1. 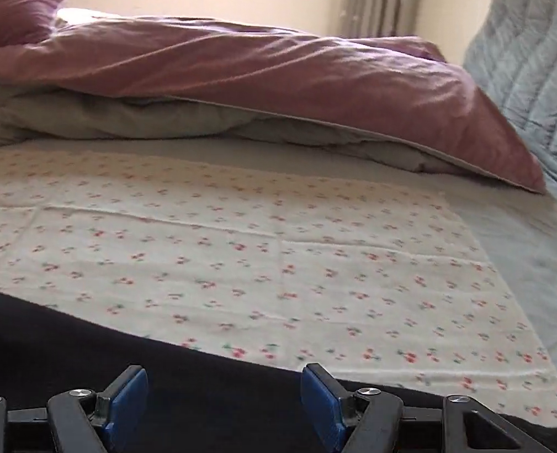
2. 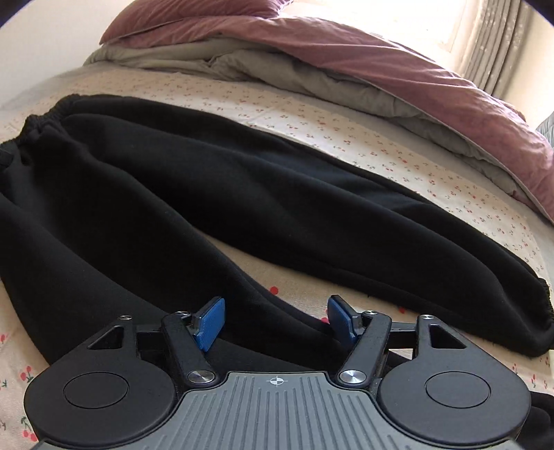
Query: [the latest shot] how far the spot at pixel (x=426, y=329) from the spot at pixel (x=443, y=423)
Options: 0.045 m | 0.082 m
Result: 0.045 m
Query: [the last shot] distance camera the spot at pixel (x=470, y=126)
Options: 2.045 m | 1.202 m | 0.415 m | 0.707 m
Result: 0.415 m
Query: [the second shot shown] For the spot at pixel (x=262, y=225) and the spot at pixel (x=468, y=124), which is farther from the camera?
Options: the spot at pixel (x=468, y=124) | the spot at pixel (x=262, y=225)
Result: the spot at pixel (x=468, y=124)
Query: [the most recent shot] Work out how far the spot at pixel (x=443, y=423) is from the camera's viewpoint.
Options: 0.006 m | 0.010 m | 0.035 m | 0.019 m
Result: 0.035 m
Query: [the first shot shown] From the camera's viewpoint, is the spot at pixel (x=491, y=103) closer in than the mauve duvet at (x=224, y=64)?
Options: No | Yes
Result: No
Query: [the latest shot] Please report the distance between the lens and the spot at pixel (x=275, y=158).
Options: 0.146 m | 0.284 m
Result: 0.284 m
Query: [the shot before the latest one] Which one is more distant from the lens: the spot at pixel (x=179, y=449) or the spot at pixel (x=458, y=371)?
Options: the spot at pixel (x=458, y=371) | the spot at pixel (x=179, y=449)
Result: the spot at pixel (x=458, y=371)
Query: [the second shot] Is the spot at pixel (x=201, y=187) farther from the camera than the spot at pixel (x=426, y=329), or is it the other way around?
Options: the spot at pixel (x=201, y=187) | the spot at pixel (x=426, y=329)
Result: the spot at pixel (x=201, y=187)
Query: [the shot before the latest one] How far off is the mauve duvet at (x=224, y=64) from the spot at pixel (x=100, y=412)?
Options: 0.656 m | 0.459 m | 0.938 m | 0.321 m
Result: 0.656 m
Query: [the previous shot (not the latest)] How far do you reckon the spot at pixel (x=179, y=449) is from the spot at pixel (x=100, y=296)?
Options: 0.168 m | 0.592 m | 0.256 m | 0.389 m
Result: 0.168 m
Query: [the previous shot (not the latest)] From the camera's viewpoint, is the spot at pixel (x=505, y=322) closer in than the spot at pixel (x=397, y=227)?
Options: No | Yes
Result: Yes
